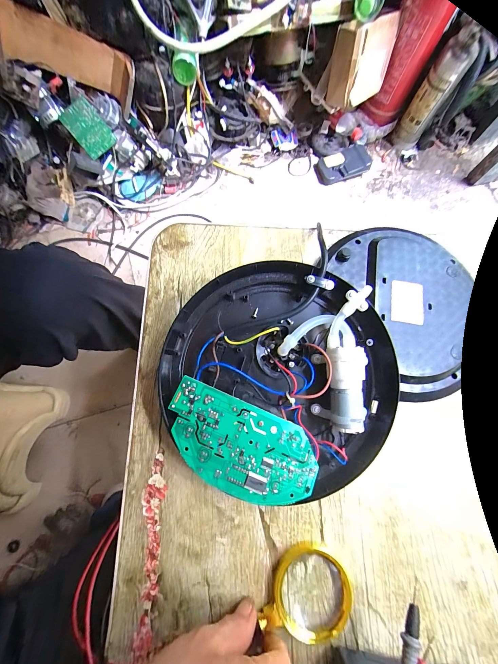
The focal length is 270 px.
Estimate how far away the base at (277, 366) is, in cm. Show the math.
Endpoints: (170, 437), (385, 327)
True span ≈ 23.7 cm
Span in pixels = √((385 − 170)² + (437 − 327)²) = 242 px
Depth = focal length × true span / span in pixels = 270 × 23.7 / 242 = 26.4 cm
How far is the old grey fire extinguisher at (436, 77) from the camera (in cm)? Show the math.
Endpoints: (479, 24), (393, 147)
True span ≈ 47.6 cm
Span in pixels = √((479 − 393)² + (147 − 24)²) = 150 px
Depth = focal length × true span / span in pixels = 270 × 47.6 / 150 = 85.7 cm
